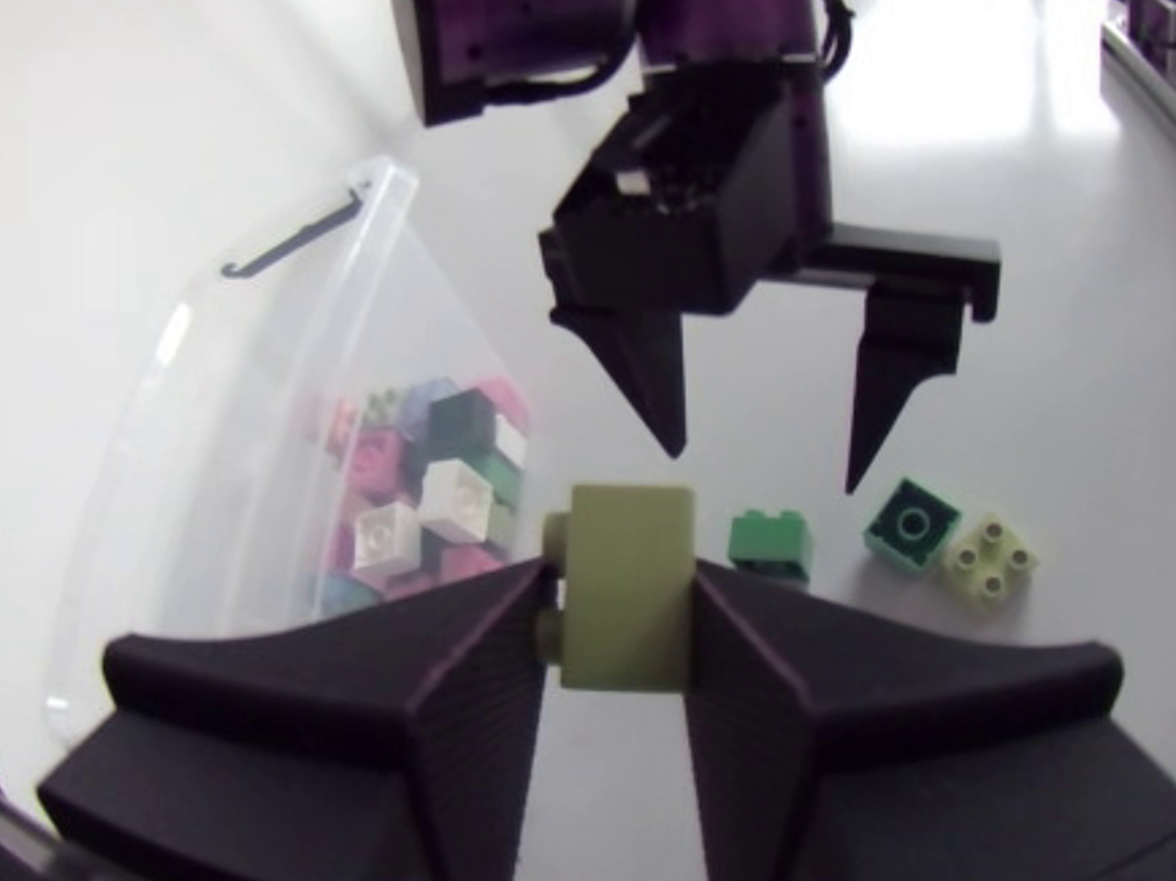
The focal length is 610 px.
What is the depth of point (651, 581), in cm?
9.7
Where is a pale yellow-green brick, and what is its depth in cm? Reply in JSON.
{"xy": [632, 589], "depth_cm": 9.6}
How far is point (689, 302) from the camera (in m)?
0.14
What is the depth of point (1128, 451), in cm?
21.2
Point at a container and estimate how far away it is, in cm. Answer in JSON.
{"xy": [207, 372], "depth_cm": 31.0}
